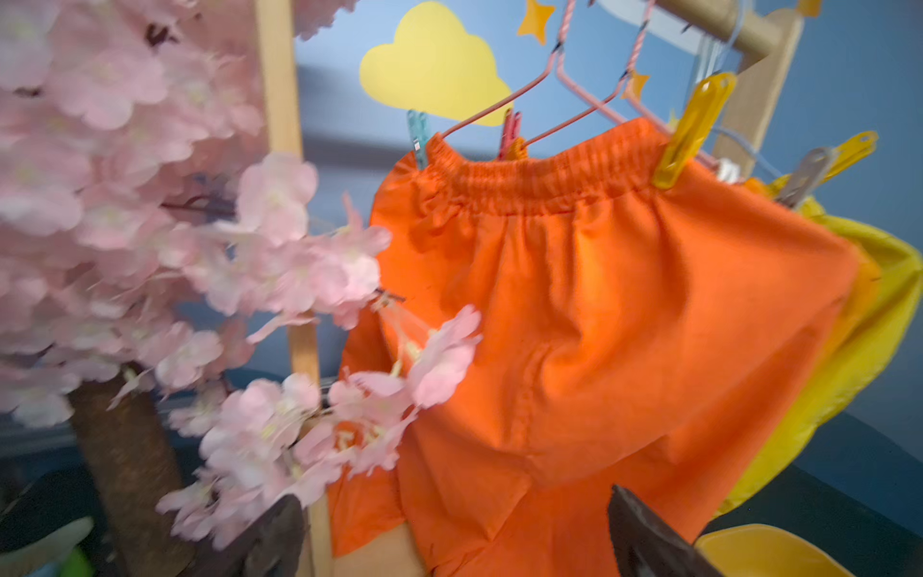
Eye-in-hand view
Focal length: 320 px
Prompt: A robot computes the horizontal offset from the yellow clothespin at (713, 91) to the teal clothespin at (418, 127) in image pixels, with x increasing rightward. Is that offset negative or positive?
Response: Negative.

Prompt: Starting from the middle of the photo, should the arm slide left or right to touch the yellow clothespin at (713, 91)?
Response: Right.

Prompt: To place a caption next to the red clothespin at (507, 137) inside the gap between the red clothespin at (507, 137) and the gripper, should it sit to the left or right of the red clothespin at (507, 137)?
Response: Left.

